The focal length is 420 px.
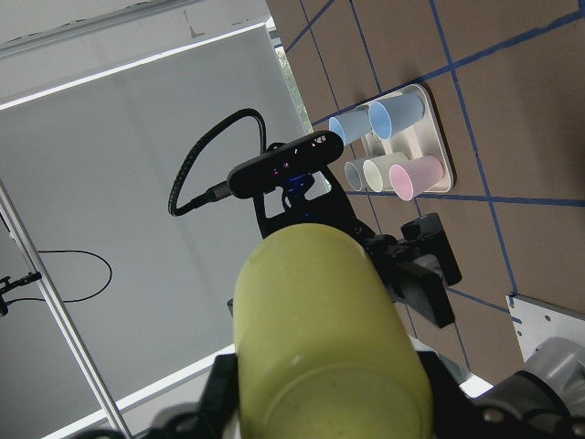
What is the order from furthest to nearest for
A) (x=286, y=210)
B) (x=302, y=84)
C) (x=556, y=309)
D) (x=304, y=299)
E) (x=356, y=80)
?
(x=302, y=84), (x=356, y=80), (x=556, y=309), (x=286, y=210), (x=304, y=299)

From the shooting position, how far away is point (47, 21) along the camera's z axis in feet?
4.630

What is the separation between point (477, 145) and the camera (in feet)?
2.405

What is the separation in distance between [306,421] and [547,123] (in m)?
0.613

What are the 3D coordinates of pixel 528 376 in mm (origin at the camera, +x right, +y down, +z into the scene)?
(381, 252, 685)

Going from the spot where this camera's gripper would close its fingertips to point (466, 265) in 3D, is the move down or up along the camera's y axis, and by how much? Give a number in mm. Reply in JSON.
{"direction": "down", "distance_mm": 39}

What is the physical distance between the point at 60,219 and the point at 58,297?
817 millimetres

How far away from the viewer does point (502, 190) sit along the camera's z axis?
0.723m

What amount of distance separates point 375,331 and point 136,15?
59.20 inches

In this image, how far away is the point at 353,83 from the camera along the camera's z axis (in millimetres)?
1030

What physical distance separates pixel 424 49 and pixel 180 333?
5.800 feet

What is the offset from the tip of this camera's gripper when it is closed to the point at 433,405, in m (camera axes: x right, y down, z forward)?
(0.030, -0.002, -0.033)

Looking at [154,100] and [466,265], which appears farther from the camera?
[154,100]

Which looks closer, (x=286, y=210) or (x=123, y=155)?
(x=286, y=210)

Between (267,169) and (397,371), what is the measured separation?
0.204m

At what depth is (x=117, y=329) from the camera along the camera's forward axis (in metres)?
1.998

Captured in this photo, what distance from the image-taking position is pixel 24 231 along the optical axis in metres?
1.146

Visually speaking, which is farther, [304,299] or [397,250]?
[397,250]

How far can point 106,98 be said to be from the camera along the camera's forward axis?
185.9 cm

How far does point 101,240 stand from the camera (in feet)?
6.322

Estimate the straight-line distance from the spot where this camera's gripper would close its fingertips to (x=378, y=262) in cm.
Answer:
11.4

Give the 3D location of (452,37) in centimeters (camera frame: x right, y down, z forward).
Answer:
(25.5, -29.3, 67.9)

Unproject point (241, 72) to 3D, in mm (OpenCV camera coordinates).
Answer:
(-245, -702, 2011)

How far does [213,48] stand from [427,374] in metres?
2.055

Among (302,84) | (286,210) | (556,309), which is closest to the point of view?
(286,210)

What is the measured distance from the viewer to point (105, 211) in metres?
1.917

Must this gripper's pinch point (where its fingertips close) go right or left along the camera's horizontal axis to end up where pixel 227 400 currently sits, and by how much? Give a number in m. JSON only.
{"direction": "left", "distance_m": 0.032}
